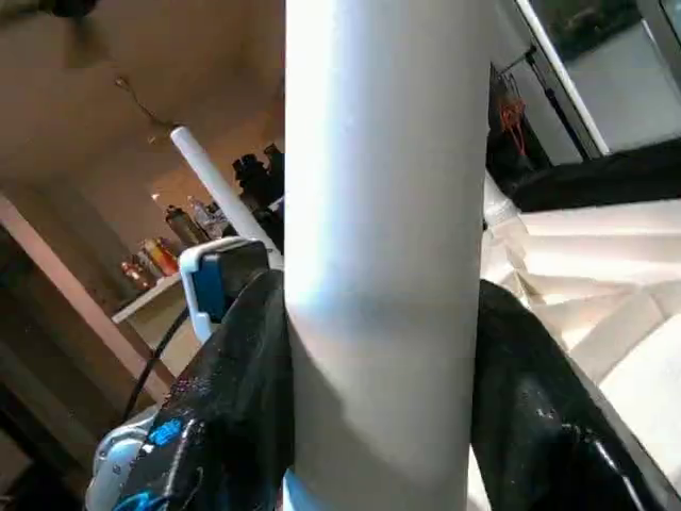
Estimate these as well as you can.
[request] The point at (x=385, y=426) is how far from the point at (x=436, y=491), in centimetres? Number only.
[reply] 1.8
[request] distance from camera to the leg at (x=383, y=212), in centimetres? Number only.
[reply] 7.2
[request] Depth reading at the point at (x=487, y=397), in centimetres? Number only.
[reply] 8.0
